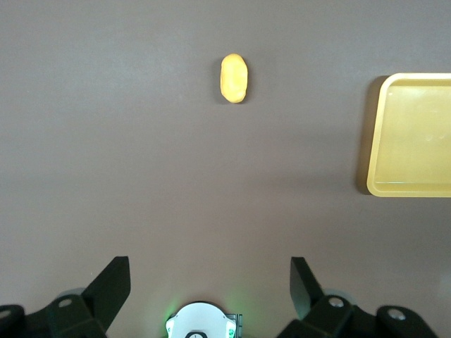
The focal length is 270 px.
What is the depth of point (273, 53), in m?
0.562
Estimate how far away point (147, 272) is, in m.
0.704
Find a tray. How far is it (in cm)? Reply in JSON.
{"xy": [411, 151], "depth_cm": 60.7}
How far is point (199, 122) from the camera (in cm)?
60.3
